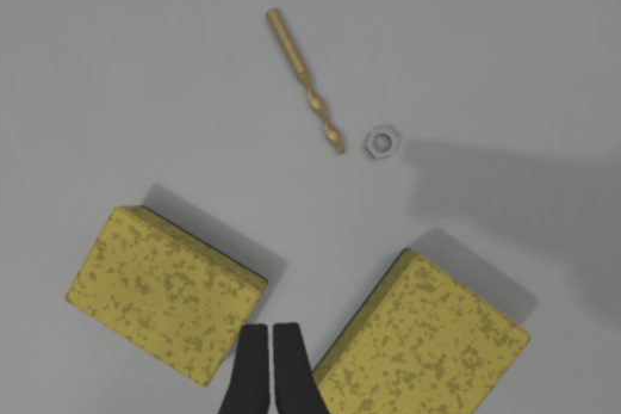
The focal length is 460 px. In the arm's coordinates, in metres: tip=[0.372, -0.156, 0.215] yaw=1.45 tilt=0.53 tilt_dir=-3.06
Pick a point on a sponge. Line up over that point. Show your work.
Sponge: pixel (166, 291)
Going straight down, the gripper lands at: (299, 258)
Error right in the picture ≈ -0.069 m
Error up in the picture ≈ -0.011 m
Picture right, in the arm's axes = (cos(yaw), sin(yaw)) = (cos(1.45), sin(1.45)) = (0.121, 0.993)
Picture up, in the arm's axes = (-sin(yaw), cos(yaw)) = (-0.993, 0.121)
Move = error right × picture right + error up × picture up = -0.069 × (0.121, 0.993) + (-0.011) × (-0.993, 0.121) = (0.003, -0.070) m
Goal = tip + move = (0.372, -0.156) + (0.003, -0.070) = (0.375, -0.226) m
Length of the move = √(0.003² + (-0.070)²) = 0.070 m
Lined up to begin with (within 0.02 m)? 0.070 ≥ 0.02, so no
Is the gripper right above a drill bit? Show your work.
Drill bit: pixel (303, 76)
Going straight down, the gripper lands at: (299, 258)
Error right in the picture ≈ 0.005 m
Error up in the picture ≈ 0.105 m
Picture right, in the arm's axes = (cos(yaw), sin(yaw)) = (cos(1.45), sin(1.45)) = (0.121, 0.993)
Picture up, in the arm's axes = (-sin(yaw), cos(yaw)) = (-0.993, 0.121)
Move = error right × picture right + error up × picture up = 0.005 × (0.121, 0.993) + 0.105 × (-0.993, 0.121) = (-0.104, 0.018) m
Goal = tip + move = (0.372, -0.156) + (-0.104, 0.018) = (0.268, -0.138) m
Length of the move = √((-0.104)² + 0.018²) = 0.106 m
Lined up (within 0.02 m)? 0.106 ≥ 0.02, so no
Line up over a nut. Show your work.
Nut: pixel (387, 136)
Going straight down, the gripper lands at: (299, 258)
Error right in the picture ≈ 0.052 m
Error up in the picture ≈ 0.069 m
Picture right, in the arm's axes = (cos(yaw), sin(yaw)) = (cos(1.45), sin(1.45)) = (0.121, 0.993)
Picture up, in the arm's axes = (-sin(yaw), cos(yaw)) = (-0.993, 0.121)
Move = error right × picture right + error up × picture up = 0.052 × (0.121, 0.993) + 0.069 × (-0.993, 0.121) = (-0.062, 0.060) m
Goal = tip + move = (0.372, -0.156) + (-0.062, 0.060) = (0.310, -0.096) m
Length of the move = √((-0.062)² + 0.060²) = 0.086 m
Lined up to begin with (within 0.02 m)? 0.086 ≥ 0.02, so no
